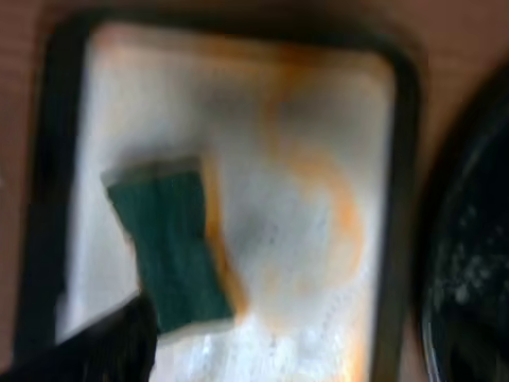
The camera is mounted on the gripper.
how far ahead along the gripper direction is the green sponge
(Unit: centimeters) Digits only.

8.5

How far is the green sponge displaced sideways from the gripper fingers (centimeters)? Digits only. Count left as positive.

6.9

